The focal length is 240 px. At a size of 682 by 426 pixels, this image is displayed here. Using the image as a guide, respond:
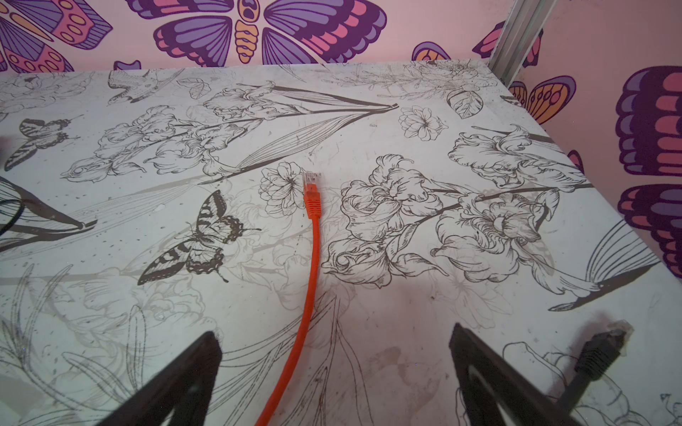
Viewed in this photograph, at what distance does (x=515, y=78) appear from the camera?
0.391 metres

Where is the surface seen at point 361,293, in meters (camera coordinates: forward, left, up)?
(0.173, -0.019, -0.058)

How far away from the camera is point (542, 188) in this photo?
0.750 ft

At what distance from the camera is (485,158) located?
253mm

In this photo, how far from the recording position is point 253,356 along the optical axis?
5.92 inches

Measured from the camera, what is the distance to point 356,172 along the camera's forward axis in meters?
0.242

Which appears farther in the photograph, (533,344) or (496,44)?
(496,44)

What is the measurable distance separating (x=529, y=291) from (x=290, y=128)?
0.265 metres

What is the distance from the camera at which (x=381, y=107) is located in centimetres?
31.0

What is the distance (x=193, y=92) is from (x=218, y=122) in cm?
8.7

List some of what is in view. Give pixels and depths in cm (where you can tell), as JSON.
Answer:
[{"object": "orange cable", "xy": [313, 258]}, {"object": "orange plug", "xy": [311, 185], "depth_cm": 21.8}, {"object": "black plug", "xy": [601, 350], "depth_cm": 14.1}]

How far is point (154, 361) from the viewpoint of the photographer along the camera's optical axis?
149 mm

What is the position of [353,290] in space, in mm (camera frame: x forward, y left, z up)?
(174, -14, -57)

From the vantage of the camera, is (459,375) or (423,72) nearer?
(459,375)

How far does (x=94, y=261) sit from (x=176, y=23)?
1.085 ft

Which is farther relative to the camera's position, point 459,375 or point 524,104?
point 524,104

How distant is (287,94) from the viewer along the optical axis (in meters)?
0.328

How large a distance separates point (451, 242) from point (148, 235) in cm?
25.2
